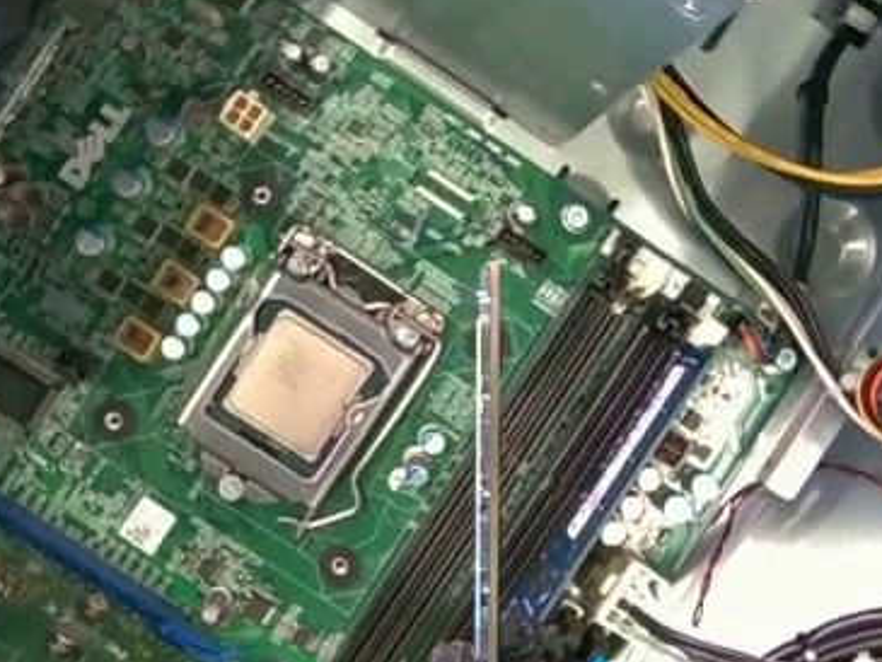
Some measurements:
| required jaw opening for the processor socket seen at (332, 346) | 2 in |
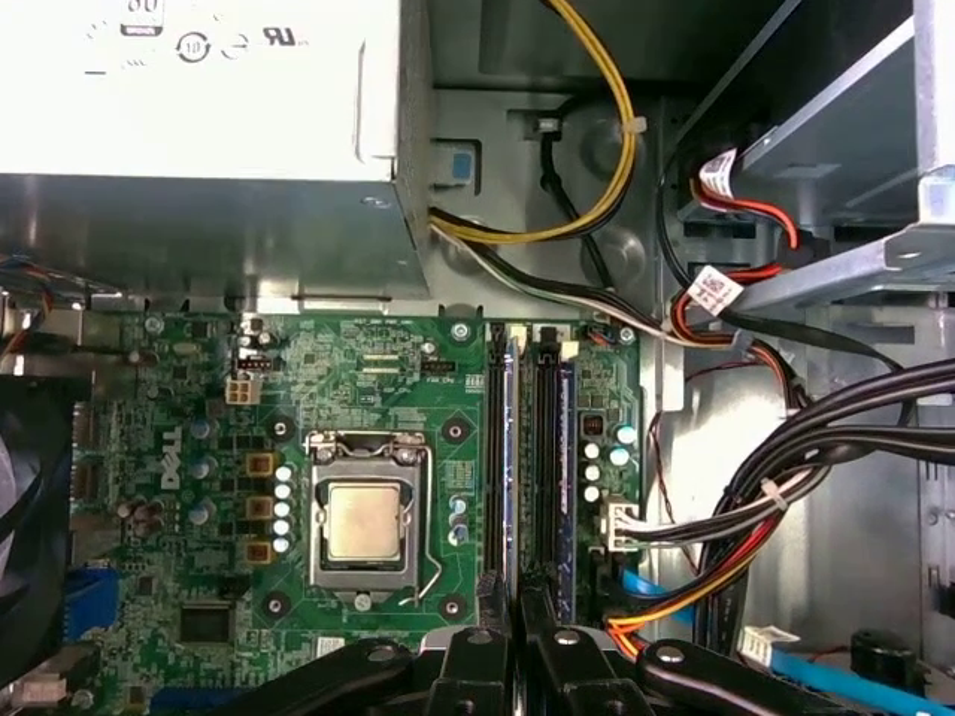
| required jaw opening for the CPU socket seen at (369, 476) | 2 in |
